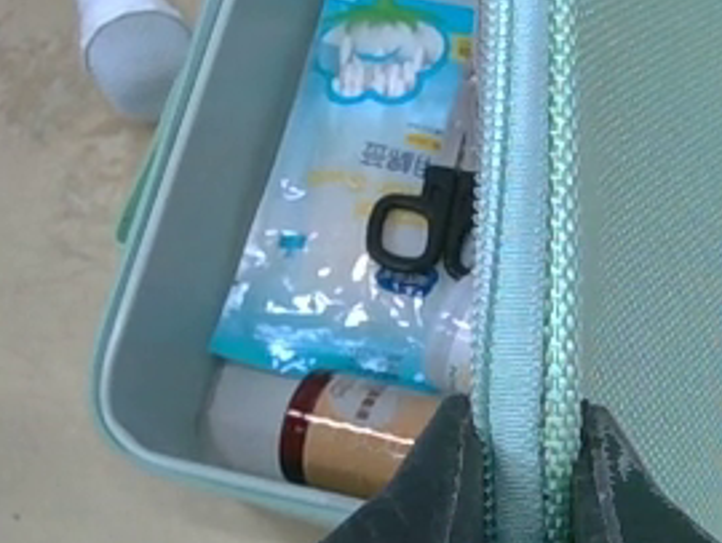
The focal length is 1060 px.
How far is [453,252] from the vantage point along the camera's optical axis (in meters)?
0.416

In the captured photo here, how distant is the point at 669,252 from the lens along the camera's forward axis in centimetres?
15.4

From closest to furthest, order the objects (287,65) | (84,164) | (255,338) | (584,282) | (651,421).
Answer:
(584,282) < (651,421) < (255,338) < (287,65) < (84,164)

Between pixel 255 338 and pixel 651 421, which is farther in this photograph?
pixel 255 338

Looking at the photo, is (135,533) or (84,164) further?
(84,164)

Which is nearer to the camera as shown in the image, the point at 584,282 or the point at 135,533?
the point at 584,282

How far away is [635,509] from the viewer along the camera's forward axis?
9.8 cm

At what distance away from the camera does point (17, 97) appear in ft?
1.773

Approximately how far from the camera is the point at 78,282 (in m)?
0.491

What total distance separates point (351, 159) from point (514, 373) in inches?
12.93

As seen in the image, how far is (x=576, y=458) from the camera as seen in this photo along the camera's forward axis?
0.381 feet

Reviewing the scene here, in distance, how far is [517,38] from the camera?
12.2 cm

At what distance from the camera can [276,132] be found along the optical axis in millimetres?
453

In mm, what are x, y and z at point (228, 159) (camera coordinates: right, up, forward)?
(-50, 43, 424)

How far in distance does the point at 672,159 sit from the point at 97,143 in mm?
398

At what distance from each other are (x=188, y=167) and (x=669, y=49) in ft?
0.872

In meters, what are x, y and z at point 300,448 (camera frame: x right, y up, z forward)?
(-0.020, -0.062, 0.377)

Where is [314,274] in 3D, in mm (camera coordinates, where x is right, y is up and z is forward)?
(-17, -1, 426)

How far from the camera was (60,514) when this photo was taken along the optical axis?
45.2cm

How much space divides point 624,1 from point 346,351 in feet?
0.929

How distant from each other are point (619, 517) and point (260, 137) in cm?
36.1

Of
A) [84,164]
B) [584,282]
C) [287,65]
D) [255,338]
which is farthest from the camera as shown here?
[84,164]

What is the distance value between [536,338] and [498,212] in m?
0.015
